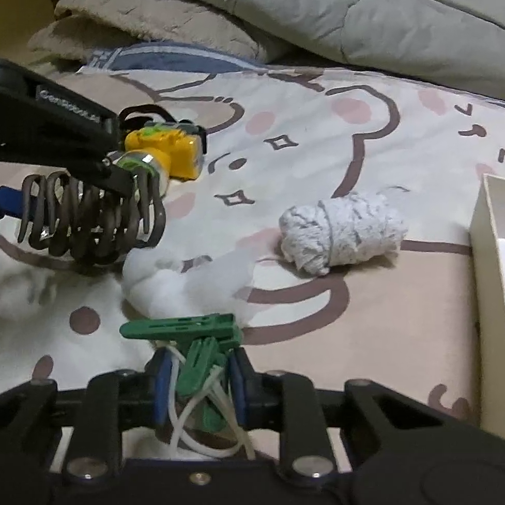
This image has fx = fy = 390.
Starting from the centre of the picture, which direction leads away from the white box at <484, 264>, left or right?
Left.
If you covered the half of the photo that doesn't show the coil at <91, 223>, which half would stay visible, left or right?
Left.
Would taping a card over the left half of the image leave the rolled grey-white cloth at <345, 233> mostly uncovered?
Yes.
